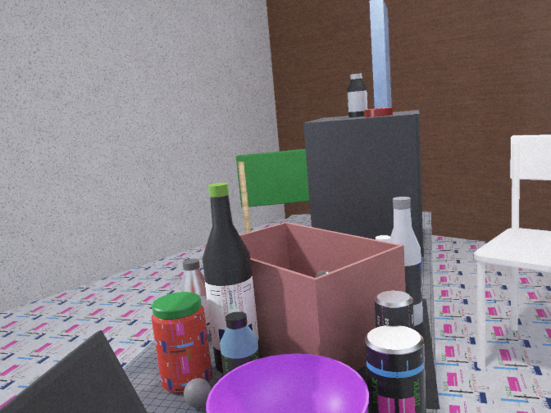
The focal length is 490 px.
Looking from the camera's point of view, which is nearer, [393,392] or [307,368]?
[393,392]

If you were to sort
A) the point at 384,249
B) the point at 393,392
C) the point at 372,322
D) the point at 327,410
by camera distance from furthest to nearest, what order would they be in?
the point at 384,249, the point at 372,322, the point at 327,410, the point at 393,392

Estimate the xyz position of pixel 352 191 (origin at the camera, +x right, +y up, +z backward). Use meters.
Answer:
(0.198, 0.039, -1.268)

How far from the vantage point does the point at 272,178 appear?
227.6cm

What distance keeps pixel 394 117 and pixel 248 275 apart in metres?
0.635

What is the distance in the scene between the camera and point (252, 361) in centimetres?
67.6

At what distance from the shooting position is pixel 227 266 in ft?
2.440

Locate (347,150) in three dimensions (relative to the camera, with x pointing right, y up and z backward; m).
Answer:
(0.182, 0.143, -1.249)

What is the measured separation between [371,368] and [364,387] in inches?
1.21

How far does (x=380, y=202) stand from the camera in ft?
4.116

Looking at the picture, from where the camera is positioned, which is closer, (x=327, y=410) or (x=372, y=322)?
(x=327, y=410)

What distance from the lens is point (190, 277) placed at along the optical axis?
2.879ft

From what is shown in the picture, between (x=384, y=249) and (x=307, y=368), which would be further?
(x=384, y=249)

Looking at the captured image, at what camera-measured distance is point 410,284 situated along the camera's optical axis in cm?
87.3

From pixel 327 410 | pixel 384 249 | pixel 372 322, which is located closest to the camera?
pixel 327 410

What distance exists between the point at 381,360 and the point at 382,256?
0.206m

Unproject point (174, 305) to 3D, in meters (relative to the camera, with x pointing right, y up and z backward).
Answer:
(-0.151, -0.147, -0.729)

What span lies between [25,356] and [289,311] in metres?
2.074

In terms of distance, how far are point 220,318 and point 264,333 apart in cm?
9.2

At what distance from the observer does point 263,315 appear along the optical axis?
0.803 m

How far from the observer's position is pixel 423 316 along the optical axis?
923 millimetres

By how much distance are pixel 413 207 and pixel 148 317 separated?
1.854 m

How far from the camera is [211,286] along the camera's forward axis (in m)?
0.759
